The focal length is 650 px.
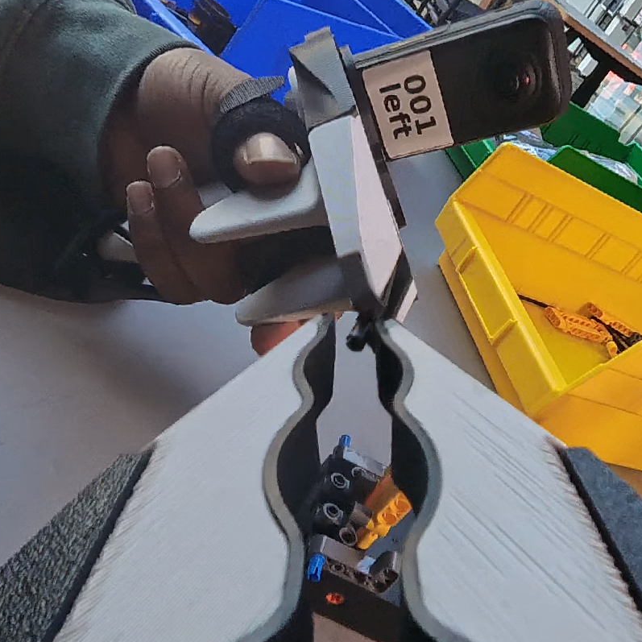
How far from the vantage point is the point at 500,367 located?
41.1 centimetres

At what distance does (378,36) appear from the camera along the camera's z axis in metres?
0.515

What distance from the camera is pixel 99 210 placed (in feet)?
1.026

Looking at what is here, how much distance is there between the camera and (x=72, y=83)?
0.281 meters
